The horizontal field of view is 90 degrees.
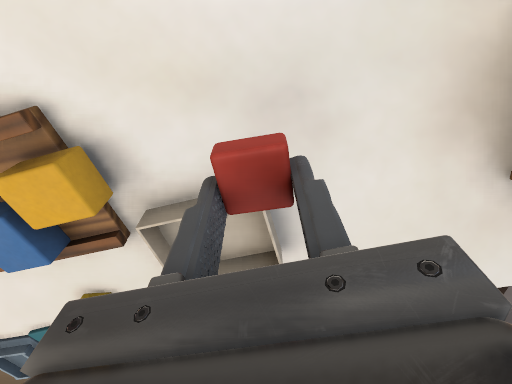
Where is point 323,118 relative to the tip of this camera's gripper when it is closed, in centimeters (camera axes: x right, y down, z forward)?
(5.3, -5.2, 4.9)

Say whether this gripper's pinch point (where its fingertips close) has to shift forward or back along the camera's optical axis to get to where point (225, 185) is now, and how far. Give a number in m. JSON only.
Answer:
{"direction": "back", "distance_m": 0.019}

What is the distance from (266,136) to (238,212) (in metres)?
0.04

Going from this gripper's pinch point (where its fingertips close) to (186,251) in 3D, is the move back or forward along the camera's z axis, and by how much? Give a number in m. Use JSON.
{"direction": "back", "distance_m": 0.053}

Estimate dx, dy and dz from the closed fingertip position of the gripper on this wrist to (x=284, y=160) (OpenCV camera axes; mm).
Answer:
(14, -9, -27)

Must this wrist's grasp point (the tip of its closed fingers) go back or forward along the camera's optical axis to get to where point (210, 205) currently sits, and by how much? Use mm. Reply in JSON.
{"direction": "back", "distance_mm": 28}

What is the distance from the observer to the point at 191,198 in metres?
0.25

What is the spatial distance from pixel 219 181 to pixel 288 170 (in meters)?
0.04

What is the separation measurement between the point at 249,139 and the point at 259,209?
1.55 inches

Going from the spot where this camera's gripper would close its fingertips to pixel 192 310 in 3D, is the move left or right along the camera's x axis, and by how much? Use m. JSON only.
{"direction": "left", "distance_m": 0.017}

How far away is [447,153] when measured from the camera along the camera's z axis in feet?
0.72

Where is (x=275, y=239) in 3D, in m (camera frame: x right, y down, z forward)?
(0.019, 0.046, 0.249)

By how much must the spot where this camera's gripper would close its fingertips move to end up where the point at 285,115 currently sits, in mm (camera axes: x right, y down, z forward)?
(23, -54, 48)

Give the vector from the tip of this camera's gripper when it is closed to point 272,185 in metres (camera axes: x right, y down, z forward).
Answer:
(0.008, 0.004, -0.019)

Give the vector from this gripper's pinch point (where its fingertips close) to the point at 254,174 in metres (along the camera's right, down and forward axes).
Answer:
(-0.001, -0.002, -0.023)

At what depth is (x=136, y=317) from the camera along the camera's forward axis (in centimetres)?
6.6

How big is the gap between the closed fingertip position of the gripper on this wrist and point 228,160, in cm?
3.2

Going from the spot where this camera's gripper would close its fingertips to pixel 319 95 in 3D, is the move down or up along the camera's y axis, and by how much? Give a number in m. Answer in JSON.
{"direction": "up", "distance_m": 0.066}

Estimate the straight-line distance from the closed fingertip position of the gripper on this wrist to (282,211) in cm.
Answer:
10.8

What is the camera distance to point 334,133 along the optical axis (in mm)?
211
